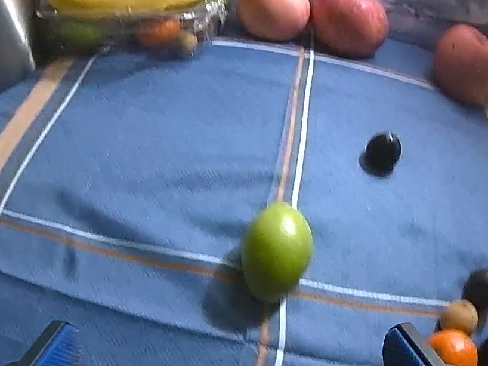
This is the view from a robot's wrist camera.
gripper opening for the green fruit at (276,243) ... 37 mm
